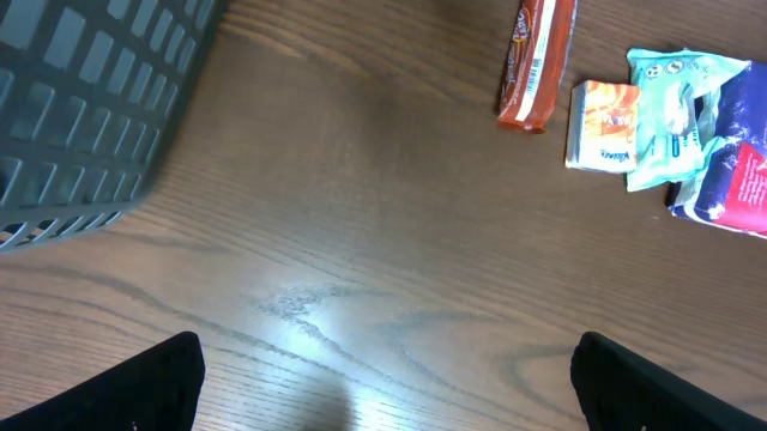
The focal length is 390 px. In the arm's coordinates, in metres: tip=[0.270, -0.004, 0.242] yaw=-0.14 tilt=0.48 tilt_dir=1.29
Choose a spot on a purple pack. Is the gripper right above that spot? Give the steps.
Purple pack: pixel (720, 196)
Where the gripper would land: (364, 259)
Error right in the image ≈ 0.281 m
Error up in the image ≈ 0.056 m
Image right, in the arm's axes = (cos(yaw), sin(yaw)) = (cos(-0.14), sin(-0.14)) = (0.990, -0.140)
Image up, in the arm's axes = (-sin(yaw), cos(yaw)) = (0.140, 0.990)
Move = error right × image right + error up × image up = 0.281 × (0.990, -0.140) + 0.056 × (0.140, 0.990) = (0.286, 0.016) m
New position = tip + move = (0.270, -0.004) + (0.286, 0.016) = (0.556, 0.012) m
Distance to move = √(0.286² + 0.016²) = 0.286 m
Lined up (within 0.02 m)? 0.286 ≥ 0.02, so no
